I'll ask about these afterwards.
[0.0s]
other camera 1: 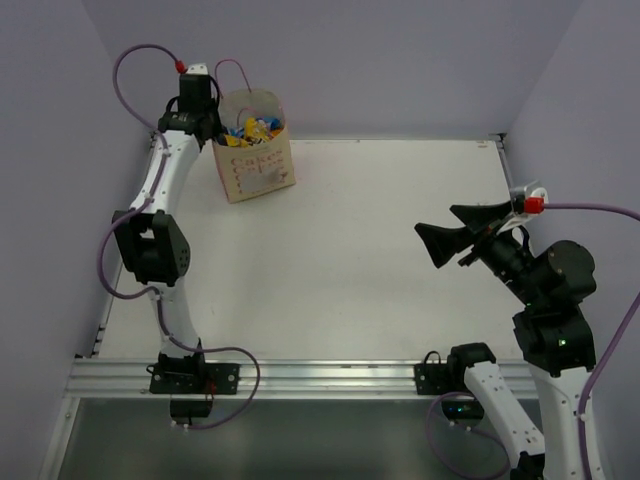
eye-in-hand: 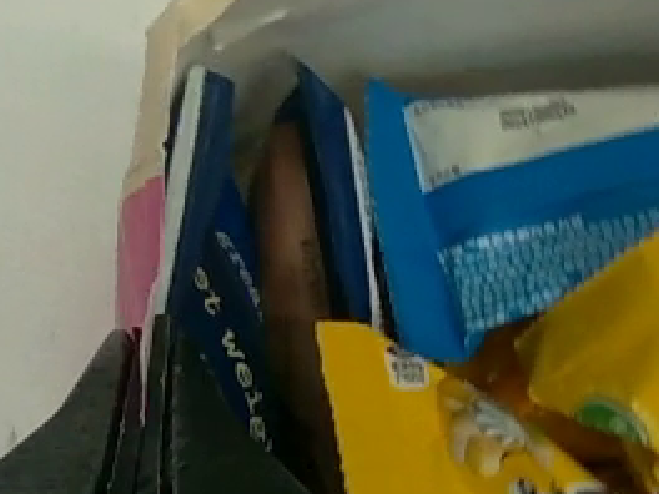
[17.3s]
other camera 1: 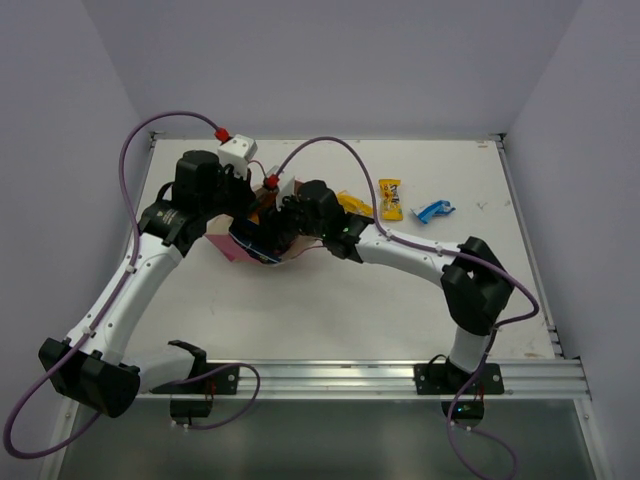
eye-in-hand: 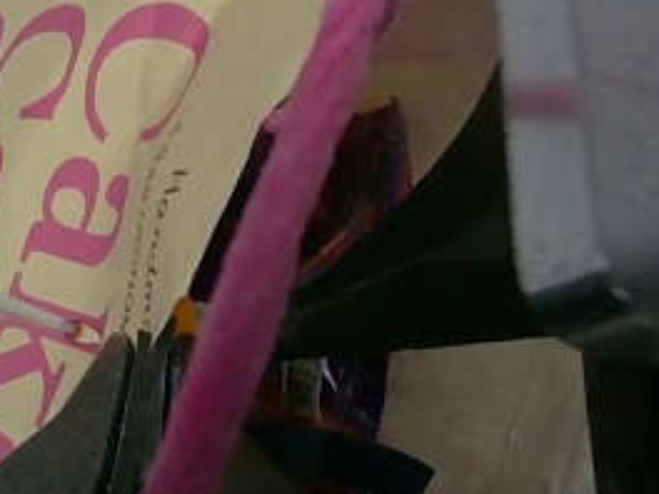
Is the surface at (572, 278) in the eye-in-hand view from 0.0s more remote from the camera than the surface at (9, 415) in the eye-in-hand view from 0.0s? no
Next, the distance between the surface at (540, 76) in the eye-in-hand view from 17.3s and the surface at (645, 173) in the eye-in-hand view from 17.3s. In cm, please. approximately 1.6 cm
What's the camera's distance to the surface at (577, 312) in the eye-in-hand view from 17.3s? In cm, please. approximately 7.8 cm
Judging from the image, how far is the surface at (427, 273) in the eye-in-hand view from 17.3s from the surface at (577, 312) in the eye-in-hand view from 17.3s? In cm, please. approximately 10.3 cm
